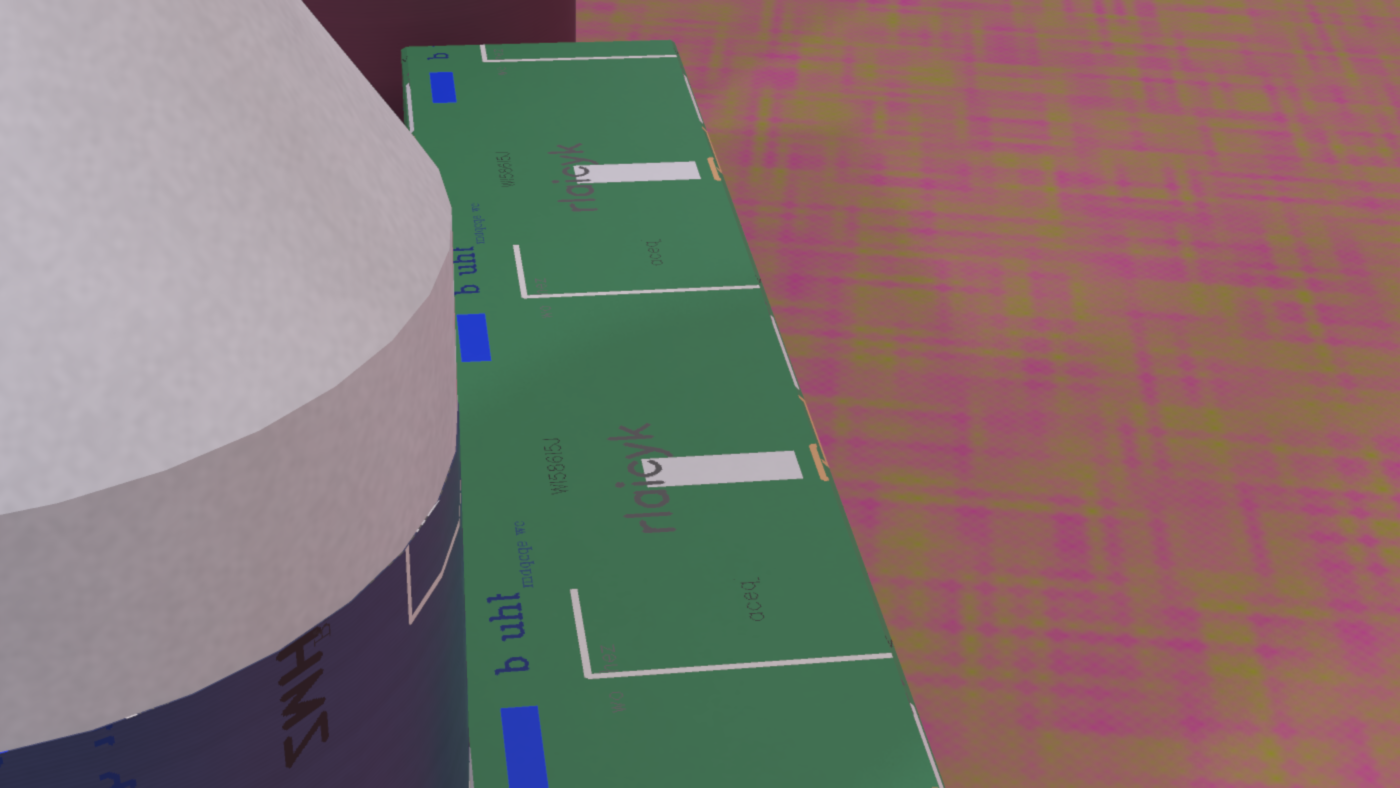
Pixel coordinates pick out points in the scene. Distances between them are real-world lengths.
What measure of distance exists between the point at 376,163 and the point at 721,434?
113mm

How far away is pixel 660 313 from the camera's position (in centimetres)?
25.9

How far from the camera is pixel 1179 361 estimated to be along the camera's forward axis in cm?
32.7

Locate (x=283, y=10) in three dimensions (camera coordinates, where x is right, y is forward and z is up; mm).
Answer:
(-24, 126, 23)

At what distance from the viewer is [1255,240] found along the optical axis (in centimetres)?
36.2

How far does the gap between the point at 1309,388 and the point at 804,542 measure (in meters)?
0.131

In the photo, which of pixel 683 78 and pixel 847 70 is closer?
pixel 683 78

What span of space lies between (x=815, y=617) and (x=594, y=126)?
115mm

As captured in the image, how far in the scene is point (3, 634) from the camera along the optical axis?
0.359 ft

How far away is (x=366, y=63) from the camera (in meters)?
0.335

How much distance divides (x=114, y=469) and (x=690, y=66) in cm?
31.7

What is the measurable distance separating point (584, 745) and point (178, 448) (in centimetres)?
8.8

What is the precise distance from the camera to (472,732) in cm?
19.3

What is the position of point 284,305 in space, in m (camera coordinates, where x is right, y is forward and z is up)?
(-0.022, 0.116, 0.005)

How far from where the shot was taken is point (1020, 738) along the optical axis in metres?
0.251

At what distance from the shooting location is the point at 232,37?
118 millimetres

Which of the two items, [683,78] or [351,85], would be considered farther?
[683,78]

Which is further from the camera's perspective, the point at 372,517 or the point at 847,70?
the point at 847,70

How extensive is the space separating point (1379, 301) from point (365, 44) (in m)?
0.167

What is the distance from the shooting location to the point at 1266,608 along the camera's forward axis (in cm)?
27.4

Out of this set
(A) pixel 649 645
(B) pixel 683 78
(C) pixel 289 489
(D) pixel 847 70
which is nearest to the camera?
(C) pixel 289 489

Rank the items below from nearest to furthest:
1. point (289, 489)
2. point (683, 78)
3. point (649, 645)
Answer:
point (289, 489)
point (649, 645)
point (683, 78)

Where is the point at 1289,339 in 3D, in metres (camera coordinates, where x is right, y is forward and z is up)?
(0.092, 0.334, 0.009)
